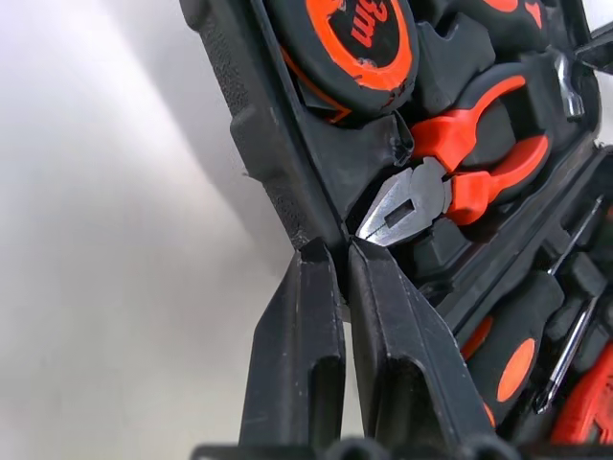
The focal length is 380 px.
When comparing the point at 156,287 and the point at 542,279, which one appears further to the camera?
the point at 542,279

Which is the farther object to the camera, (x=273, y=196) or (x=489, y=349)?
(x=489, y=349)

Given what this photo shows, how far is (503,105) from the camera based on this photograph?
0.151 meters

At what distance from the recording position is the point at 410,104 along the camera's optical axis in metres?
0.126

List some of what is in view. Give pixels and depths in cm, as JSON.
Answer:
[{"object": "orange-handled pliers", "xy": [451, 187], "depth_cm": 12.5}]

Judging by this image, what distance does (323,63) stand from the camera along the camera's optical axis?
0.295 feet

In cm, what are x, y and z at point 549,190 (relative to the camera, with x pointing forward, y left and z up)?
(15.9, -10.1, 1.8)

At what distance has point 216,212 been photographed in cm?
13.8

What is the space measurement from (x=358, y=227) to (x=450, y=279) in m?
0.039

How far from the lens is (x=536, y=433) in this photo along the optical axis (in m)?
0.153

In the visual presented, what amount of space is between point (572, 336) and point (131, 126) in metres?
0.197

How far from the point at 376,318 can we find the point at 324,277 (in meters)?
0.014

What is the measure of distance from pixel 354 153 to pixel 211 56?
0.045 m

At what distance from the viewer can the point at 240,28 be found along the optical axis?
0.084 metres

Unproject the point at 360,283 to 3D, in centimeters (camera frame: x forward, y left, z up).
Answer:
(7.7, -1.0, -1.0)

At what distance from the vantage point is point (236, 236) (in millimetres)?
140

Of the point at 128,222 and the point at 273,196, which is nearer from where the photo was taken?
the point at 273,196

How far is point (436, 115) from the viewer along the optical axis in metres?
0.128
